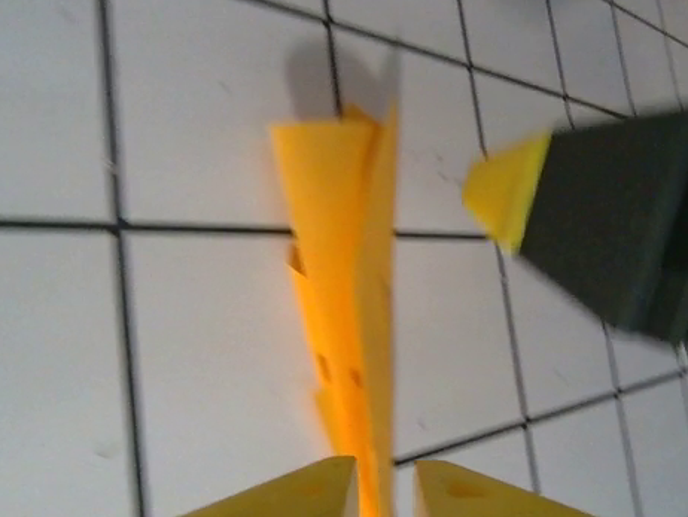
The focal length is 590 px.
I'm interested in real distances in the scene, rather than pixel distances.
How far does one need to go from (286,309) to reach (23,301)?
0.296 ft

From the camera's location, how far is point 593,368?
0.354 m

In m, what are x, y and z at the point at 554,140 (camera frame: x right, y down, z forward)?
(0.055, -0.031, 0.151)

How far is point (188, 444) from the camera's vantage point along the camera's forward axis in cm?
19.8

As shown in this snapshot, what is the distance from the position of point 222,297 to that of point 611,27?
1.342ft

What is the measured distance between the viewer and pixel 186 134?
0.220m

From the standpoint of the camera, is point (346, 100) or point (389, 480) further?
point (346, 100)

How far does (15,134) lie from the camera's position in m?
0.185

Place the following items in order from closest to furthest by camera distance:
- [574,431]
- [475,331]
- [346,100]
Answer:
[346,100] → [475,331] → [574,431]

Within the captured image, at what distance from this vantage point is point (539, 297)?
13.15 inches

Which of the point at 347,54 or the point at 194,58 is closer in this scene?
the point at 194,58

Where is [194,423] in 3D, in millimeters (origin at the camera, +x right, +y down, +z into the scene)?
(-50, 56, 200)

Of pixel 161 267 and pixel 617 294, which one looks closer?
pixel 617 294

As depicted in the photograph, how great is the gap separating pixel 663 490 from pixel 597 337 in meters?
0.120

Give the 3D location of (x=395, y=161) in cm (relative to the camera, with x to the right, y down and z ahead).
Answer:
(2.4, -4.5, 27.4)

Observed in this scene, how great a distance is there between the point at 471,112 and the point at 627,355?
0.196 meters

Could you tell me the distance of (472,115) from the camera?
0.328m

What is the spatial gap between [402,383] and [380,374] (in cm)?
2.1

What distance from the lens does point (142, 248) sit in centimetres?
20.2

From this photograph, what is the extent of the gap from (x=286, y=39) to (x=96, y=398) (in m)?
0.164

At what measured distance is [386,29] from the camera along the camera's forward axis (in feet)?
0.977

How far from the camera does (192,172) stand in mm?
219

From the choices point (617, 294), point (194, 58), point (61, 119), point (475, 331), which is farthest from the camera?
point (475, 331)
